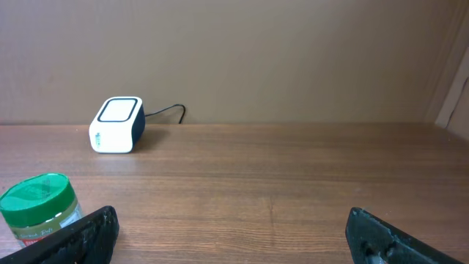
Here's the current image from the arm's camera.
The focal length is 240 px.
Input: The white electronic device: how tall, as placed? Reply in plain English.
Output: I'd say 0.087 m.
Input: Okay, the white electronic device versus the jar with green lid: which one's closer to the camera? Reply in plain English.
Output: The jar with green lid, I think.
